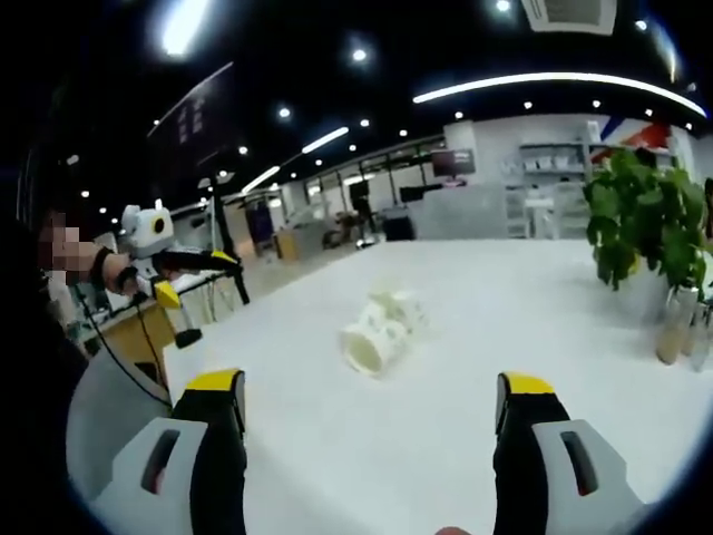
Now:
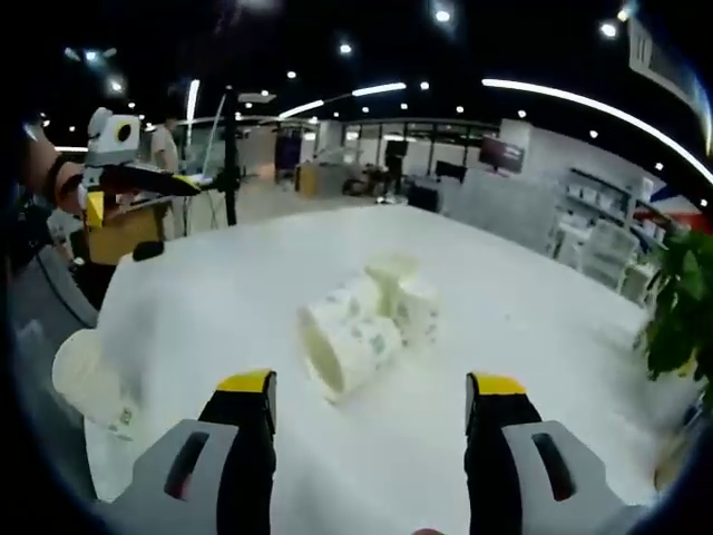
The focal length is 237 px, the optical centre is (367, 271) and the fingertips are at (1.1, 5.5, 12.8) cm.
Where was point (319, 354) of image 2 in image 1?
[360, 352]
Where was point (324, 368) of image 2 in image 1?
[365, 359]
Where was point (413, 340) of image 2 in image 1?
[413, 328]
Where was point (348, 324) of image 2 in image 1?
[371, 328]
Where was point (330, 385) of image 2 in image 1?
[370, 369]
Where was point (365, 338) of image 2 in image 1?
[383, 331]
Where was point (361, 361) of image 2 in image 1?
[385, 343]
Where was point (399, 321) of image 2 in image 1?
[400, 319]
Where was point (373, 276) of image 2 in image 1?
[375, 299]
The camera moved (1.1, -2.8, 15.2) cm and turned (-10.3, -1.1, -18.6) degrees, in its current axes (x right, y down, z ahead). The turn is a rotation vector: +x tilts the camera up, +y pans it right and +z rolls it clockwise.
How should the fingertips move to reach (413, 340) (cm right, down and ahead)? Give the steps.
Same point in image 1: (413, 328)
Lens distortion: small
Without the rotation = (413, 328) rotated by (10.3, 1.1, 18.6) degrees = (403, 297)
Shift in y = 297 − 340 = -43 px
Pixels from centre = 297 − 271 = 26 px
Depth = (focal length × move down − pixels from centre × move ahead) / shift = (237 × (-2.8) − 26 × 15.2) / (-43) = (-663.6 − 395.2) / (-43) = -1058.8 / (-43) = 24.6 cm
Right of the camera ≈ 5.0 cm
Down from the camera ≈ 7.5 cm
Offset = (right, down, depth) − fingertips = (5.0, 7.5, 24.6) − (1.1, 5.5, 12.8) = (3.9, 2.0, 11.8) cm
Between the fingers? no
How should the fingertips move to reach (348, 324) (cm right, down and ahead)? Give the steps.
Same point in image 1: (371, 328)
Lens distortion: small
Without the rotation = (371, 328) rotated by (10.3, 1.1, 18.6) degrees = (364, 284)
Shift in y = 284 − 324 = -40 px
Pixels from centre = 284 − 271 = 13 px
Depth = (focal length × move down − pixels from centre × move ahead) / shift = (237 × (-2.8) − 13 × 15.2) / (-40) = (-663.6 − 197.6) / (-40) = -861.2 / (-40) = 21.5 cm
Right of the camera ≈ -1.8 cm
Down from the camera ≈ 5.0 cm
Offset = (right, down, depth) − fingertips = (-1.8, 5.0, 21.5) − (1.1, 5.5, 12.8) = (-2.9, -0.5, 8.7) cm
Between the fingers? no
